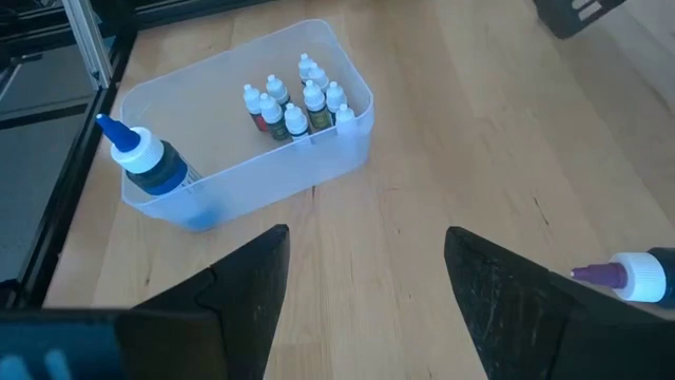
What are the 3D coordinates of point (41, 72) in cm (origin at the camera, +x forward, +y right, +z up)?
(45.3, -39.6, 15.8)

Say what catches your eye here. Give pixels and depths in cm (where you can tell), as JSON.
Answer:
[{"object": "clear tray", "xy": [348, 133]}, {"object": "blue bottle", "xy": [153, 167], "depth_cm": 21.7}]

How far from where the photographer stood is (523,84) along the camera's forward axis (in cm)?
30.2

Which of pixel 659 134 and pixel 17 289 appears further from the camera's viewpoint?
pixel 17 289

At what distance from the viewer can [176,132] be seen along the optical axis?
337mm

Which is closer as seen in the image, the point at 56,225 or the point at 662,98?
the point at 662,98

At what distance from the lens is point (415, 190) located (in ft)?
0.882

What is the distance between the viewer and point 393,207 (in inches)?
10.42

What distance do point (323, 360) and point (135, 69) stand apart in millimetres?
402

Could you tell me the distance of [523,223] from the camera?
241mm

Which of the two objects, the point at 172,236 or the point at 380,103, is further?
the point at 380,103

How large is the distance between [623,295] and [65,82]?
1.965ft

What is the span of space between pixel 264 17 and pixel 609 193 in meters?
0.401

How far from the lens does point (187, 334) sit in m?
0.051

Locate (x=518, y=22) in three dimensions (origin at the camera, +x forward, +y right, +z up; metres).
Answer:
(0.342, 0.185, 0.169)

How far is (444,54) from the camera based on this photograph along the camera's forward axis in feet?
1.107

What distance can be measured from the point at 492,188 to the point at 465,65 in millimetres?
135

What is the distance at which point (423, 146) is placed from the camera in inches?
11.34
